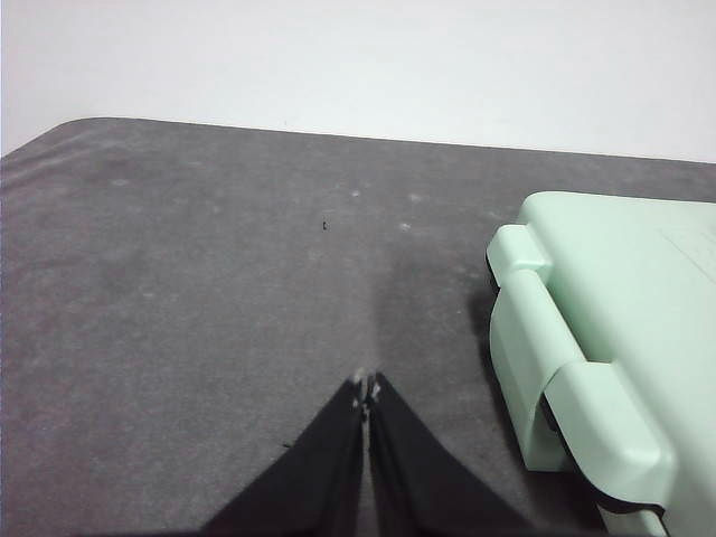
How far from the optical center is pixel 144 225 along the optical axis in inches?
17.11

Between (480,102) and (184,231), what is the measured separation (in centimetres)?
43.6

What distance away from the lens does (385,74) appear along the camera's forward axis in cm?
65.4

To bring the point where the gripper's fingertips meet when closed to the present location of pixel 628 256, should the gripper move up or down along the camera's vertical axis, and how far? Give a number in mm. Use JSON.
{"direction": "up", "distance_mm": 36}

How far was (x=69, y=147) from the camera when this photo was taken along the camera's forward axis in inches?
22.91

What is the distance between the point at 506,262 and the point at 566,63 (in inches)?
19.03

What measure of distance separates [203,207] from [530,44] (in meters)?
0.46

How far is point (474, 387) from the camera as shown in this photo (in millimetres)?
299

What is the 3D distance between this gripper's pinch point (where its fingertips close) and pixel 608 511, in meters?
0.12

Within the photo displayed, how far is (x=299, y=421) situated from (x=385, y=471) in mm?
187

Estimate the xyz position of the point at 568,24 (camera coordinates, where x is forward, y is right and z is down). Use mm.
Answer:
(632, 250, -303)

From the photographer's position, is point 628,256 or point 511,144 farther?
point 511,144

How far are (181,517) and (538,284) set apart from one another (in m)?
0.20

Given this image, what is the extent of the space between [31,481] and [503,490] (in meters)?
0.22

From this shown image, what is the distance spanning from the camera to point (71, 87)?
64.8 cm

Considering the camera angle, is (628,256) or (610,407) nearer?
(610,407)

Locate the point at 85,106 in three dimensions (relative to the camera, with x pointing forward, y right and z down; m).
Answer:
(0.661, -0.363, -0.210)

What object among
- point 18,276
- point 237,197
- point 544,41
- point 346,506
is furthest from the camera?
point 544,41

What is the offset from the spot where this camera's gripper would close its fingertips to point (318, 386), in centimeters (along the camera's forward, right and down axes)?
(16.8, -2.9, 3.8)

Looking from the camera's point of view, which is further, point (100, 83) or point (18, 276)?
point (100, 83)

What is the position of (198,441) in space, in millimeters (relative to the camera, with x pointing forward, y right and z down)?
(254, -84, 86)

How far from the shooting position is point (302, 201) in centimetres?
49.9

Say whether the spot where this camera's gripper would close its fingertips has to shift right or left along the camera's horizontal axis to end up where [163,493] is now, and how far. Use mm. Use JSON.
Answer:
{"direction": "left", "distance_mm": 92}

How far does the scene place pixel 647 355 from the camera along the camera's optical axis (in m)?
0.20

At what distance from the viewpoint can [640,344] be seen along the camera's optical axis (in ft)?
0.68

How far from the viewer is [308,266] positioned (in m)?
0.40

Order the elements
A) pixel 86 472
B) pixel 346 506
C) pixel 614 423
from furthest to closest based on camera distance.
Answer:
pixel 86 472 → pixel 614 423 → pixel 346 506
